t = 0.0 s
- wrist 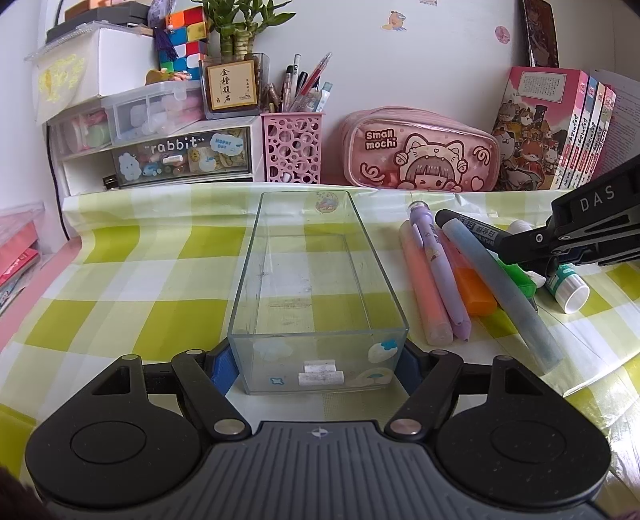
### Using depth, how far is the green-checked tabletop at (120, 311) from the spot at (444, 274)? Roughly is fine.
Approximately 23 centimetres.

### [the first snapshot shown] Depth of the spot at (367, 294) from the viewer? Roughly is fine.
Approximately 20 centimetres.

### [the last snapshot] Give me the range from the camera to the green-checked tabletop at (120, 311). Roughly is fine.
Approximately 18 centimetres.

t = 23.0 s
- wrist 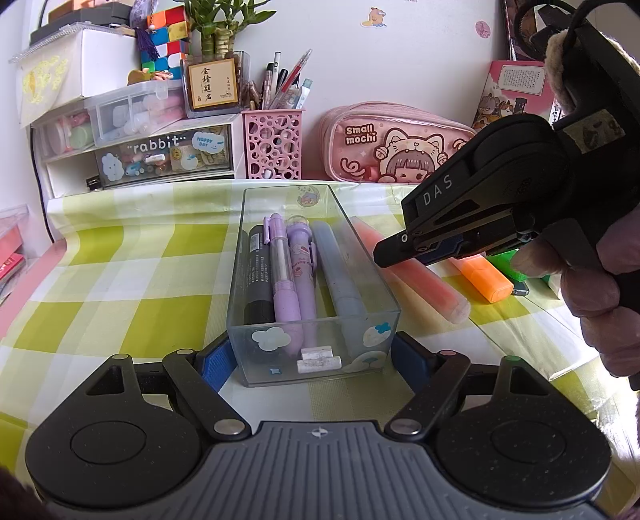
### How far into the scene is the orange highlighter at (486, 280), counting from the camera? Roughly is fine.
Approximately 19 centimetres.

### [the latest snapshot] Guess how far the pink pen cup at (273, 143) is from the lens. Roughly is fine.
Approximately 34 centimetres.

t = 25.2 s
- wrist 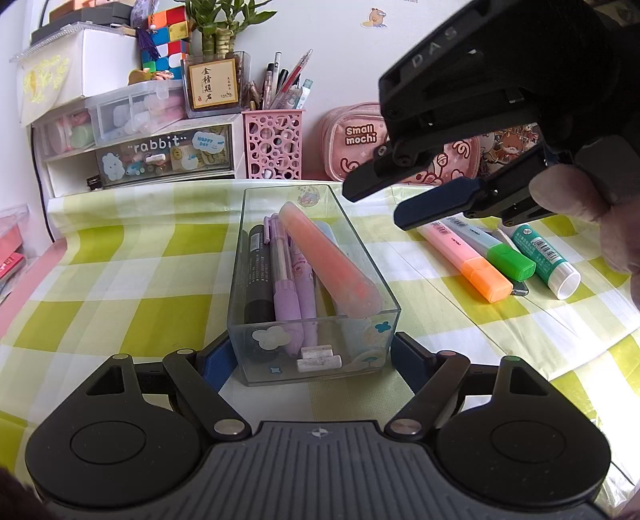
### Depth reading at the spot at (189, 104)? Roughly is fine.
Approximately 29 centimetres.

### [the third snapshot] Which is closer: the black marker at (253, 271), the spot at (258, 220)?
The black marker at (253, 271).

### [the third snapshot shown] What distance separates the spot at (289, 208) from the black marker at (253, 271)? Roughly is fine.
Approximately 6 centimetres.

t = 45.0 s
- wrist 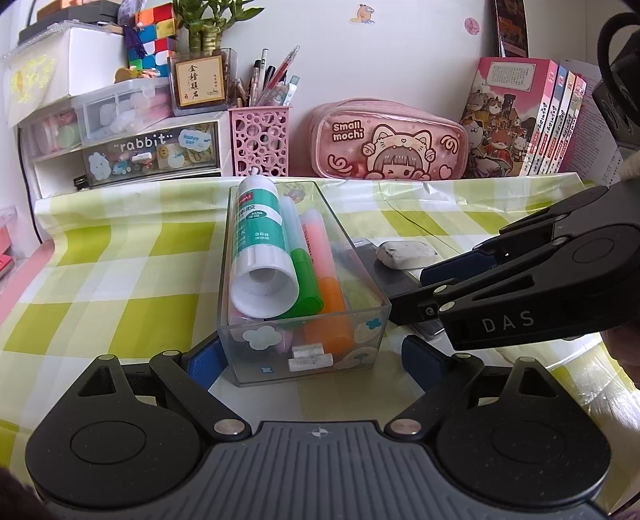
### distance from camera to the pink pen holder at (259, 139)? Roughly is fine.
Approximately 34 centimetres.

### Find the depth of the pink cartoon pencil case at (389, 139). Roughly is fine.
Approximately 34 centimetres.

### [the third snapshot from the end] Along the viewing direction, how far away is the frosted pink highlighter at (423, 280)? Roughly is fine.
Approximately 18 centimetres.

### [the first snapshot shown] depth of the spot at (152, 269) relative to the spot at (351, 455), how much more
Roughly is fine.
Approximately 17 centimetres.

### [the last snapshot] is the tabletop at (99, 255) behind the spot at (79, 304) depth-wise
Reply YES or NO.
YES.

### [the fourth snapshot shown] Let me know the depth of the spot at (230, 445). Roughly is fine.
Approximately 5 centimetres.

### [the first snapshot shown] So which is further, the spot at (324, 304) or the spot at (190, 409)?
The spot at (324, 304).

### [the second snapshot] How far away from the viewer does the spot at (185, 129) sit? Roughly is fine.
Approximately 24 centimetres.

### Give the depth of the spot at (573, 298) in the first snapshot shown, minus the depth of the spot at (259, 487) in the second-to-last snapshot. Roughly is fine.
13 centimetres.

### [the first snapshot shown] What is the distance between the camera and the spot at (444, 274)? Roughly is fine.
Approximately 19 centimetres.

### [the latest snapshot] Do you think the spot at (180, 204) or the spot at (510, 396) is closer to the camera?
The spot at (510, 396).

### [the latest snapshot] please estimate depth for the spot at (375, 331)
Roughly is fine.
Approximately 13 centimetres.

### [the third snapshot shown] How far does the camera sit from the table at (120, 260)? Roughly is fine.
Approximately 23 centimetres.

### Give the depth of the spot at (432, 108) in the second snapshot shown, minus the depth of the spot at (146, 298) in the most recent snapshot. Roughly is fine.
21 centimetres.

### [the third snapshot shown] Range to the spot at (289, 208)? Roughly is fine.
Approximately 23 centimetres.

